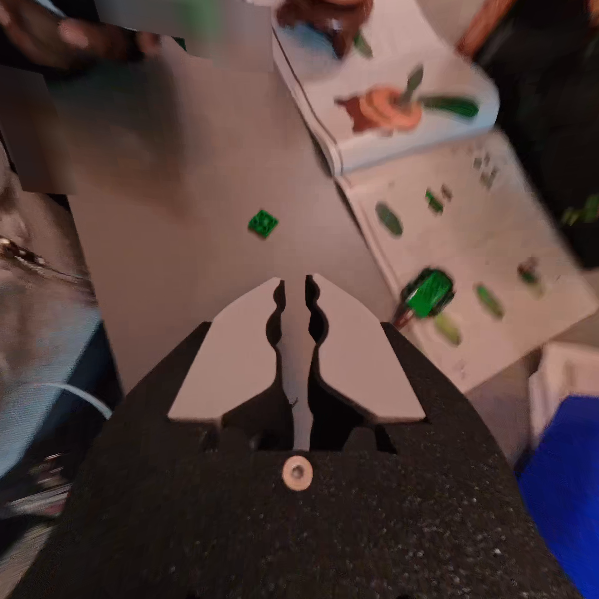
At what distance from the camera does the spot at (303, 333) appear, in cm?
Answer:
Maybe 17.6cm.
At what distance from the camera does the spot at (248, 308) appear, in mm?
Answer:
The spot at (248, 308) sits about 101mm away.
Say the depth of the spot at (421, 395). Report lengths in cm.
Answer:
Depth: 6.9cm.
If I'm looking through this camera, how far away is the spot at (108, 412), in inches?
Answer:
Close to 8.2in.
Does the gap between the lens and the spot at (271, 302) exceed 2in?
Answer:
Yes
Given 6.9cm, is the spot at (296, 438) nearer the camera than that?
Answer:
No
